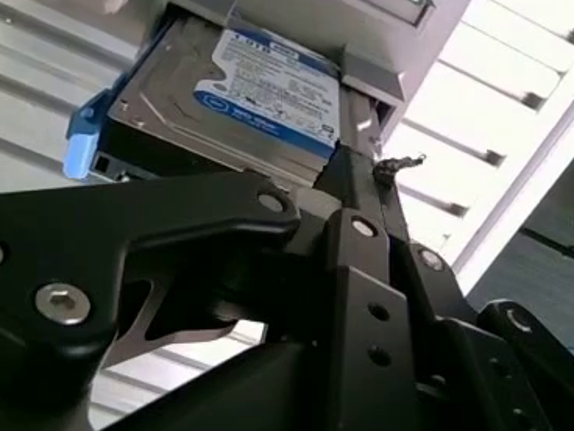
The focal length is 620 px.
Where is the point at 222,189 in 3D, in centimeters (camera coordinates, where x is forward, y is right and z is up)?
(11.1, -1.1, 0.5)

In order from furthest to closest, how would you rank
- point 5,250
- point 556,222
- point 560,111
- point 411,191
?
point 556,222
point 411,191
point 560,111
point 5,250

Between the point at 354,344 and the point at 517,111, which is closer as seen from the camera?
the point at 354,344

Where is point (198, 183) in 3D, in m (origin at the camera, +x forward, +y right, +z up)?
(0.110, -0.015, 0.006)

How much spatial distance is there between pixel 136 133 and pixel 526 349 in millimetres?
132

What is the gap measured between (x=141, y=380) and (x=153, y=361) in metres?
0.02

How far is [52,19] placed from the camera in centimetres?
33.2

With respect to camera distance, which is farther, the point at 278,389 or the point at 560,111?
the point at 560,111

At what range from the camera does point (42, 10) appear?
1.083ft

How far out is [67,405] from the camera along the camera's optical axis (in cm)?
7.5

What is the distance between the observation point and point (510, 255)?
1.39 m

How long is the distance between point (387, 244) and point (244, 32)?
0.20 m

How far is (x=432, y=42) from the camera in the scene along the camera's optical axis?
12.58 inches

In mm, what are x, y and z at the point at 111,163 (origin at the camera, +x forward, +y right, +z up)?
(199, -56, 17)

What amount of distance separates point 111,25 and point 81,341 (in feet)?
0.95

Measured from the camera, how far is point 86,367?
73 mm

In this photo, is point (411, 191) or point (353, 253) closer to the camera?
point (353, 253)

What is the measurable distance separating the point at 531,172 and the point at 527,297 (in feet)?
3.92

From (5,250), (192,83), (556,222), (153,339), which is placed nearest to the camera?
(5,250)

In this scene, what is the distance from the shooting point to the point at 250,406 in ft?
0.25

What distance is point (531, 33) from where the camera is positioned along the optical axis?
12.65 inches

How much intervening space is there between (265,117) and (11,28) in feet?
0.61

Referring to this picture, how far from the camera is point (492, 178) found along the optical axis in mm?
369
